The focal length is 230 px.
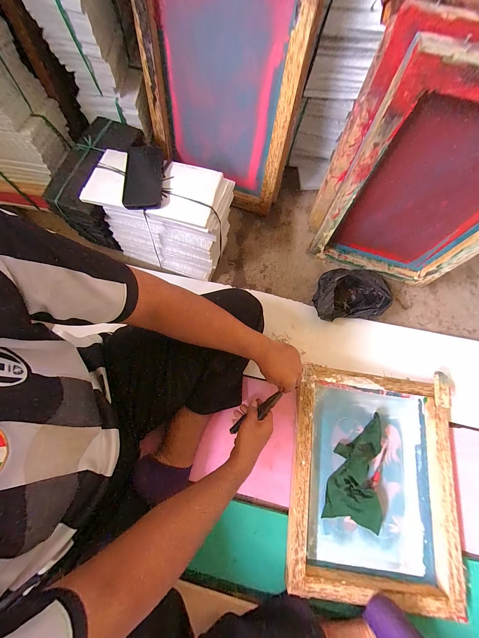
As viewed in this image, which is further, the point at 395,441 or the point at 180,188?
the point at 395,441

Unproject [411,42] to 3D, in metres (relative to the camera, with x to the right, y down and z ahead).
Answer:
(0.241, -0.389, 0.329)

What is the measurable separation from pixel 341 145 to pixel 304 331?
1.483 ft

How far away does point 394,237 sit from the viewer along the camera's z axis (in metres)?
0.610

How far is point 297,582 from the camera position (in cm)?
48.3

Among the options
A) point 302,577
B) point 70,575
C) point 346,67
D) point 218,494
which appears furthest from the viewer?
point 346,67

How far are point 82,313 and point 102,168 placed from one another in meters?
0.411

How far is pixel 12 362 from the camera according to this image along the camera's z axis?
256 millimetres

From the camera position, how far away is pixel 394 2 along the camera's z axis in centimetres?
34.5

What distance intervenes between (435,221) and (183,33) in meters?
0.784

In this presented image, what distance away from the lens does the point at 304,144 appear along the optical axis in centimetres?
73.8

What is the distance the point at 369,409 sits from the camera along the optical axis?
0.606m

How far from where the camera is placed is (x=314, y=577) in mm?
489

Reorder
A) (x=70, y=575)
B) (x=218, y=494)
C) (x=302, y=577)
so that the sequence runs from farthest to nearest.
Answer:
(x=302, y=577) > (x=218, y=494) > (x=70, y=575)

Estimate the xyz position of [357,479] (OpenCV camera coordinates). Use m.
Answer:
(0.276, 0.375, 0.549)

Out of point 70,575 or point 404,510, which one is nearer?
point 70,575

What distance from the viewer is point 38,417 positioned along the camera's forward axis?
28.3 cm

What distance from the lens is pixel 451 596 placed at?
0.483 m

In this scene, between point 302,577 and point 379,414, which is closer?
point 302,577

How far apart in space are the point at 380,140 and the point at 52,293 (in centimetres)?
55.1

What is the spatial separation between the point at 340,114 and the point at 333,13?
0.627 ft

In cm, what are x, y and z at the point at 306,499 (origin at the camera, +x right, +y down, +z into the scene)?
(15.0, 40.6, 52.8)

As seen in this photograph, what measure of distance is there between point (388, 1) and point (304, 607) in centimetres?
108.9
